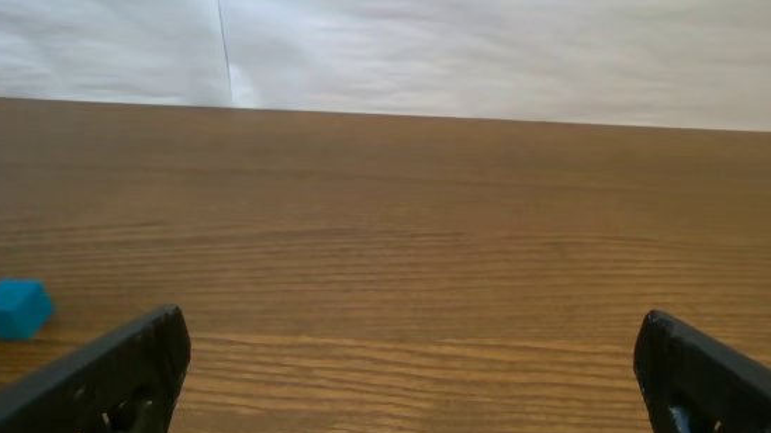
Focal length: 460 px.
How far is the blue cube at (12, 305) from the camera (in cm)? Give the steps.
True size ≈ 3.8 cm
Opposite edges: (12, 279), (12, 338)
Size in pixels = 338 - 279 = 59 px
Distance from the camera = focal length * true size / size in pixels = 460 * 3.8 / 59 = 29.6 cm
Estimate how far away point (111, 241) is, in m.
0.385
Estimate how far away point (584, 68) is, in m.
0.608
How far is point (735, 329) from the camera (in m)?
0.338
